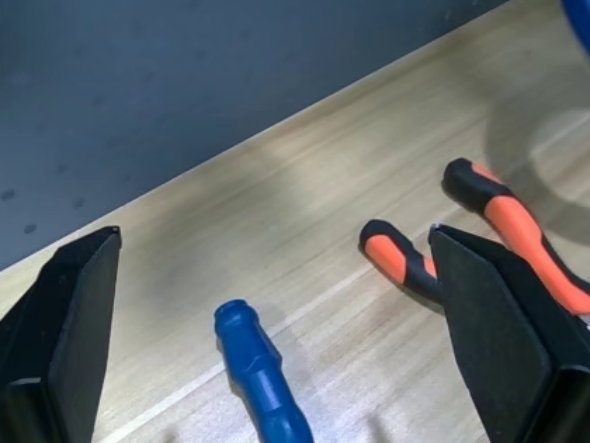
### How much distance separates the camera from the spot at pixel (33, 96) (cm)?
19.6

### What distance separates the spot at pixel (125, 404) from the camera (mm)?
220

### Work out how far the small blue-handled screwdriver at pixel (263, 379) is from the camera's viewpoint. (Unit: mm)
211

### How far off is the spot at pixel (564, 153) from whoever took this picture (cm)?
30.6

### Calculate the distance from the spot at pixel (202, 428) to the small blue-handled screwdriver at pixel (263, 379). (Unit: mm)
32

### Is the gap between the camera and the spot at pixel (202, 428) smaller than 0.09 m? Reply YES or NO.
NO

